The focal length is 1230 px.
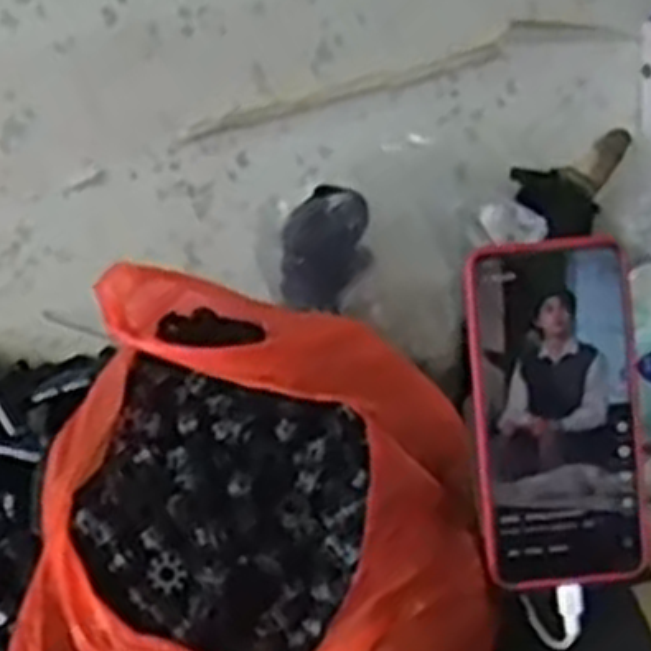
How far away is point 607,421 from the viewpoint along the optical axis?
1.902ft

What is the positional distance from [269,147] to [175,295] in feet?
0.71

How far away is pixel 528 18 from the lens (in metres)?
0.92

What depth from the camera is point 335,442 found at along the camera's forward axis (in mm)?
633

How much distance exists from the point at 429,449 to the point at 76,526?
7.13 inches

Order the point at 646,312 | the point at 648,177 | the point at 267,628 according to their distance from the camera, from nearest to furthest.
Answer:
the point at 267,628, the point at 646,312, the point at 648,177

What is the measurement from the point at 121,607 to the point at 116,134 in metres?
0.37

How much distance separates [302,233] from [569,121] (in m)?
0.30

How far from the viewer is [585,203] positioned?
3.043 feet

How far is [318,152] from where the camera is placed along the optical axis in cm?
90.0

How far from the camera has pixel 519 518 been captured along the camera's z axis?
58.4cm

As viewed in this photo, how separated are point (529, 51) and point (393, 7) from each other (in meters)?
0.12

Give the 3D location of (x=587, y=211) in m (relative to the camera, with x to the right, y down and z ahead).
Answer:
(0.198, -0.085, 0.927)

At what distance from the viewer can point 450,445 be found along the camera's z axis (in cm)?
63.6

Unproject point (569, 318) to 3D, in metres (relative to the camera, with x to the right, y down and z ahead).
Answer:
(0.115, -0.003, 0.578)

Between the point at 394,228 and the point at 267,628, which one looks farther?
the point at 394,228

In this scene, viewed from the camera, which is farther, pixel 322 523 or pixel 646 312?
pixel 646 312

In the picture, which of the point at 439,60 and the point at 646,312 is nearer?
the point at 646,312

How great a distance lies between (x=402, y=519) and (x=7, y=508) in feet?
0.83

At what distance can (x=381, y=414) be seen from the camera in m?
0.63

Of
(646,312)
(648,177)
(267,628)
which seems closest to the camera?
(267,628)

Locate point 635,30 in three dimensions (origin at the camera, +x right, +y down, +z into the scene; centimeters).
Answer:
(24.4, -23.2, 97.3)

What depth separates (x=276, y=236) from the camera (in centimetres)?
81.7
